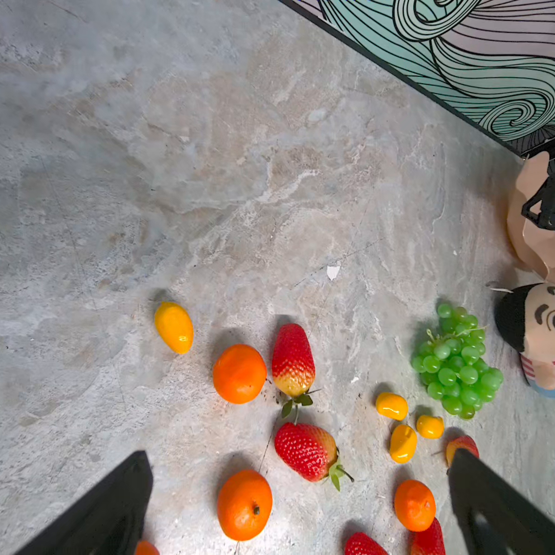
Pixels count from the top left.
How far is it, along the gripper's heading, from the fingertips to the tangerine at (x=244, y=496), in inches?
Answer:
3.0 inches
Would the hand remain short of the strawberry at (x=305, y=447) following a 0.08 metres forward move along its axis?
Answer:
Yes
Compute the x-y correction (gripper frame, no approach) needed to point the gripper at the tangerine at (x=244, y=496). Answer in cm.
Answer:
Left: 4.2 centimetres, down: 14.6 centimetres
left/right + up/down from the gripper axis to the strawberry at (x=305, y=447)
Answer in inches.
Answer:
Right: 0.2 inches, down: 5.8 inches
